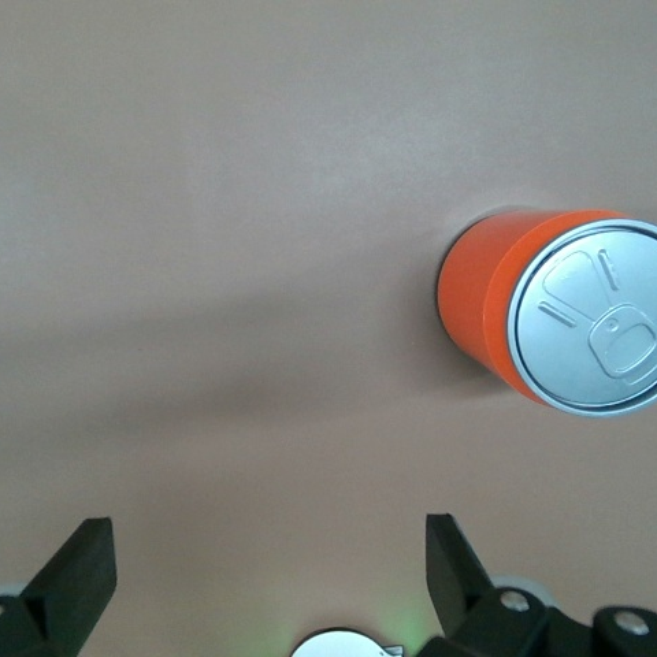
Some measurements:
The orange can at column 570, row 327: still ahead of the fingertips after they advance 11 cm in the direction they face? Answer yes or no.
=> yes
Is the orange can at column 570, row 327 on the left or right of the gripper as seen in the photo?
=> right
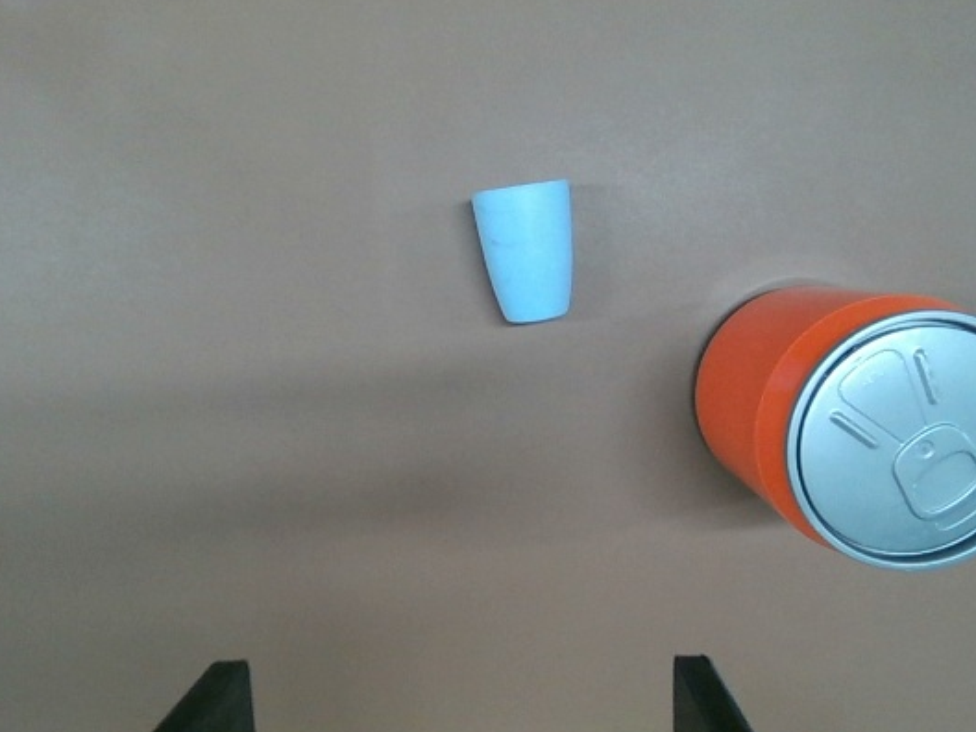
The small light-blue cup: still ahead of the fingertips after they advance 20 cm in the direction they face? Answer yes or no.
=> yes
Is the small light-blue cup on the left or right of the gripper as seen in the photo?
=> right
